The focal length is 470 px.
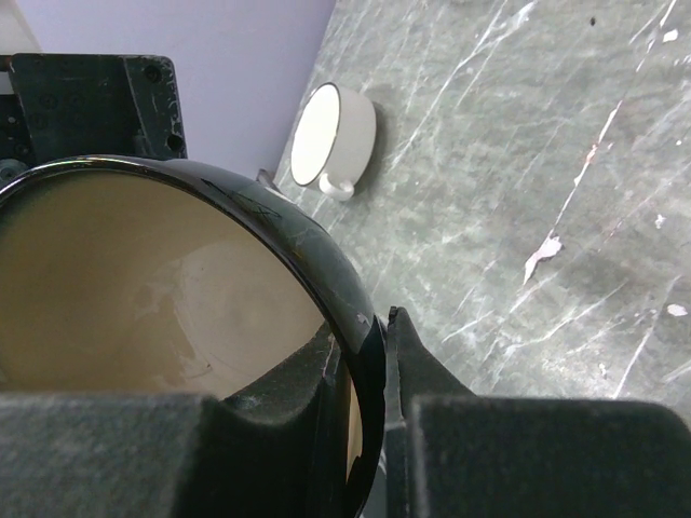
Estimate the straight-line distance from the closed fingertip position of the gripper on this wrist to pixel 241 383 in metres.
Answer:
0.049

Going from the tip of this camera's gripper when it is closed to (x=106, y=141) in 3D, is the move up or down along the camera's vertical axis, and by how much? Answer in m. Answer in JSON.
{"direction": "up", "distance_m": 0.071}

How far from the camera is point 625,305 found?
0.725ft

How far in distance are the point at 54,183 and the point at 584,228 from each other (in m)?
0.241

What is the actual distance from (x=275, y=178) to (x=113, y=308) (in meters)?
0.585

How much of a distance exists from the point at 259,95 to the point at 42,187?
64.6cm

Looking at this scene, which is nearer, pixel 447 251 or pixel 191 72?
pixel 447 251

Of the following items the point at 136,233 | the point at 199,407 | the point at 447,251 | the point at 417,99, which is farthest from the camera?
the point at 417,99

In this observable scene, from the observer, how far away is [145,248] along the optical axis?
14.2cm

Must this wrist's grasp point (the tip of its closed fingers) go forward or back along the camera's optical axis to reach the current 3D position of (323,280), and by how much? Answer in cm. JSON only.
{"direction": "back", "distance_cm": 4.5}

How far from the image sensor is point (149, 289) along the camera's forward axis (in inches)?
5.93

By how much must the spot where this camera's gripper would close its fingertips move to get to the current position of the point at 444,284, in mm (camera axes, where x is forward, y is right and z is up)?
(194, 65, -1)

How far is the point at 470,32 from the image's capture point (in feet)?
1.218

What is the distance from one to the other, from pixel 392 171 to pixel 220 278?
0.312 metres

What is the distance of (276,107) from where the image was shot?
2.424 feet

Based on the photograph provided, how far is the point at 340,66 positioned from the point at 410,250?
311 mm

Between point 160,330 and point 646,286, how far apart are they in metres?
0.213

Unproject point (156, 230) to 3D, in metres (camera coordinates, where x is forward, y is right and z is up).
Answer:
(0.138, -0.053, 0.008)

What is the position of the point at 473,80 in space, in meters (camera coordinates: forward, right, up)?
(0.357, 0.100, 0.140)

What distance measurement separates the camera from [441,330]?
0.338 m

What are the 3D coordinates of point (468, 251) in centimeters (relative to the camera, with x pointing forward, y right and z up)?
(32.8, 8.8, 0.5)

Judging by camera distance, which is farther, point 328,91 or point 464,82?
point 328,91

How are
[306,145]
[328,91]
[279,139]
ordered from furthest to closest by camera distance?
[279,139]
[306,145]
[328,91]

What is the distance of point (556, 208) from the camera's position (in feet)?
0.880

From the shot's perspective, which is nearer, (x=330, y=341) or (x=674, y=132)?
(x=330, y=341)

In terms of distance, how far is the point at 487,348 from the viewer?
29.5 centimetres

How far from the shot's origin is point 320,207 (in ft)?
1.832
